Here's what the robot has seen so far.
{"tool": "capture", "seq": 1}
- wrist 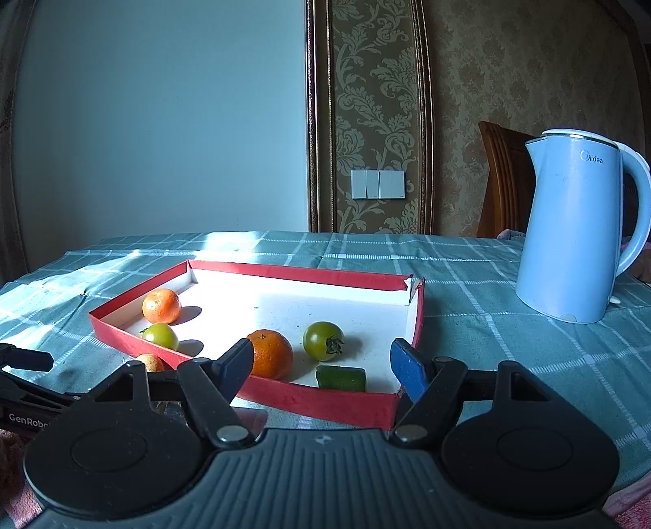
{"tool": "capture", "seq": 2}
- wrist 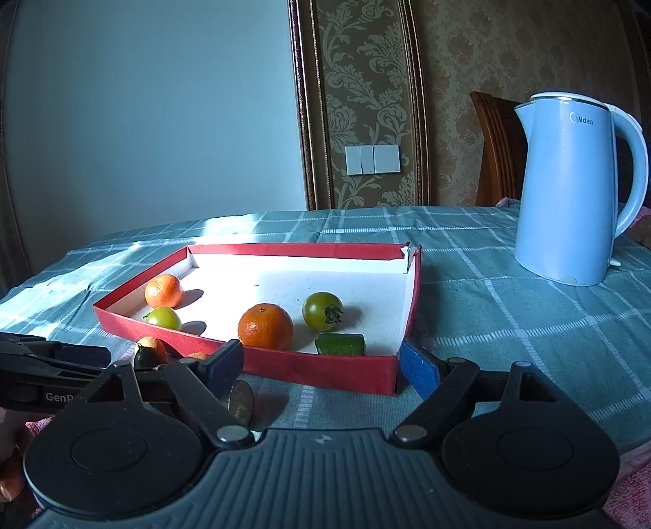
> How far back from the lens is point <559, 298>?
255 mm
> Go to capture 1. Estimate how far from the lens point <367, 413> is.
173 mm
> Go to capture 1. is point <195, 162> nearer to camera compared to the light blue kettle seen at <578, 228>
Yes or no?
No
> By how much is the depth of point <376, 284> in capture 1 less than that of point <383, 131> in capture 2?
519 mm
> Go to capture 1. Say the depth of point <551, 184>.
284 mm
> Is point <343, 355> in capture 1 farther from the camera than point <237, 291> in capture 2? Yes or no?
No
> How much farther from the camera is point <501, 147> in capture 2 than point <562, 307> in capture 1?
584 mm
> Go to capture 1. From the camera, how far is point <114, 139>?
801 mm
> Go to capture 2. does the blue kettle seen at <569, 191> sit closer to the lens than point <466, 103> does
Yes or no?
Yes
